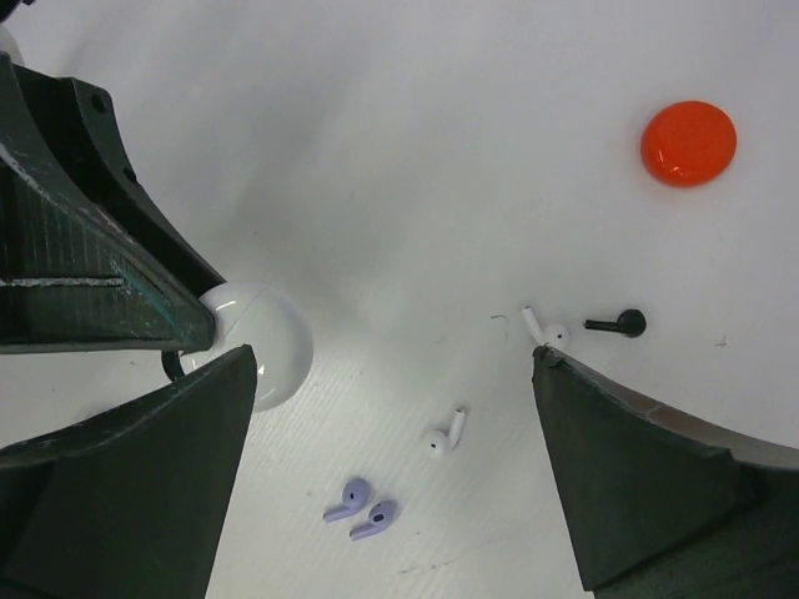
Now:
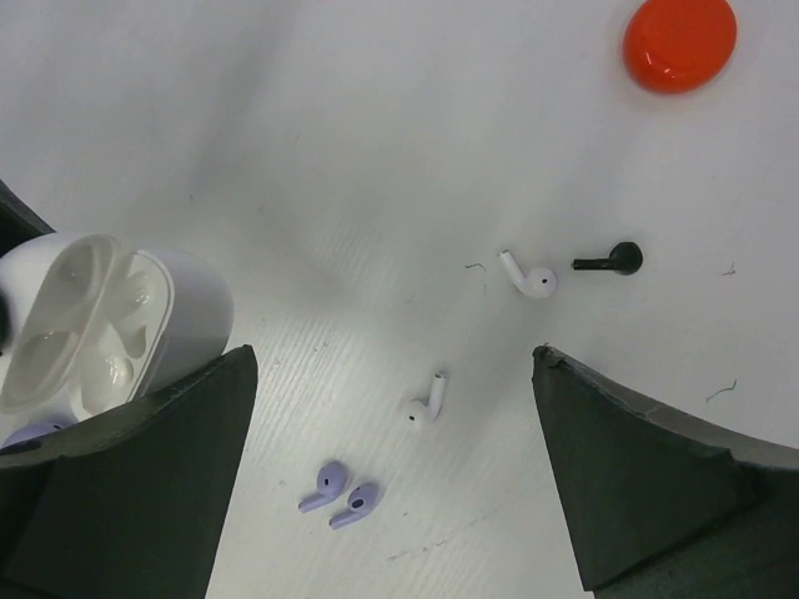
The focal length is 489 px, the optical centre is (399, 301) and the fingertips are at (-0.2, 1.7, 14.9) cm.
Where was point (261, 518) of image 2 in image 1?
[288, 524]
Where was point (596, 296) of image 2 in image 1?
[604, 353]
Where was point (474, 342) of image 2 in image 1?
[493, 383]
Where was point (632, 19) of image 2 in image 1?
[649, 123]
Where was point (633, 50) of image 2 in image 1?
[648, 148]
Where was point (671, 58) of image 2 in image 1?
[680, 158]
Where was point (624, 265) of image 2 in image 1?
[630, 329]
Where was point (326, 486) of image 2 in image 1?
[351, 499]
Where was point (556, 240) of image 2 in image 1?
[571, 302]
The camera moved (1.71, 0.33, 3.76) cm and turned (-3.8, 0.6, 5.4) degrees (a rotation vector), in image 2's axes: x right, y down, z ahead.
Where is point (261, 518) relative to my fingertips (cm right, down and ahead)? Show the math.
In image 1: (288, 524)
Lens distortion: small
With the camera's turn undone = (288, 524) rotated by (3.8, -0.6, -5.4) degrees = (305, 496)
Disparity in x = 305 − 261 = 44 px
Pixels from centre = 305 − 399 = -94 px
Depth = (focal length × move right − pixels from centre × move ahead) ÷ disparity = (489 × 1.71 − (-94) × 3.76) ÷ 44 = (836.19 − (-353.44)) ÷ 44 = 1189.63 ÷ 44 = 27.0 cm
Right of the camera = (x − centre x) × depth ÷ focal length = (261 − 399) × 27.0 ÷ 489 = -7.6 cm
Down from the camera = (y − centre y) × depth ÷ focal length = (518 − 301) × 27.0 ÷ 489 = 12.0 cm
Offset = (right, down, depth) − fingertips = (-7.6, 12.0, 27.0) − (-0.2, 1.7, 14.9) = (-7.4, 10.3, 12.1) cm
Between the fingers? no
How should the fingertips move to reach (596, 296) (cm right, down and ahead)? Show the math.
In image 1: (604, 353)
Lens distortion: small
With the camera's turn undone = (604, 353) rotated by (3.8, -0.6, -5.4) degrees = (600, 301)
Disparity in y = 301 − 296 = 5 px, too small to triangulate
Depth by eye ≈ 24.7 cm
Right of the camera = (x − centre x) × depth ÷ focal length = (596 − 399) × 24.7 ÷ 489 = 10.0 cm
Down from the camera = (y − centre y) × depth ÷ focal length = (296 − 301) × 24.7 ÷ 489 = -0.3 cm
Offset = (right, down, depth) − fingertips = (10.0, -0.3, 24.7) − (-0.2, 1.7, 14.9) = (10.2, -2.0, 9.8) cm
Between the fingers? no
